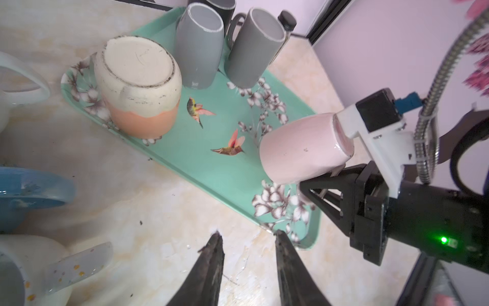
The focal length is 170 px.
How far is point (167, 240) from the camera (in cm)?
22.1
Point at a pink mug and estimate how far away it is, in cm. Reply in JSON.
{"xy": [304, 148], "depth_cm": 20.0}
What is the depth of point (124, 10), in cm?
31.3
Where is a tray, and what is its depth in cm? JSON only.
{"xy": [185, 148], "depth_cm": 27.0}
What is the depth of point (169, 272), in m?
0.210
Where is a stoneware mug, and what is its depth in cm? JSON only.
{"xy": [140, 87], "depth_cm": 17.4}
